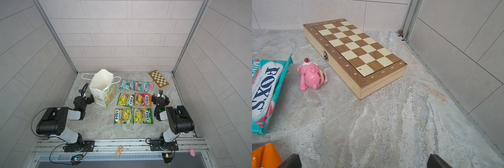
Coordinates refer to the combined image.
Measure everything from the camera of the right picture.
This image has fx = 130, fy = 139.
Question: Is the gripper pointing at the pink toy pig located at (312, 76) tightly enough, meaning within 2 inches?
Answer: No.

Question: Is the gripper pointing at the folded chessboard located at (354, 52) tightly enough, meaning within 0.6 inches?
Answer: No.

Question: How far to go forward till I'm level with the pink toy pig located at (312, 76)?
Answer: 5.4 inches from the fingertips.

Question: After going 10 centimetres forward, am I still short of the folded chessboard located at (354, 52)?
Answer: Yes.

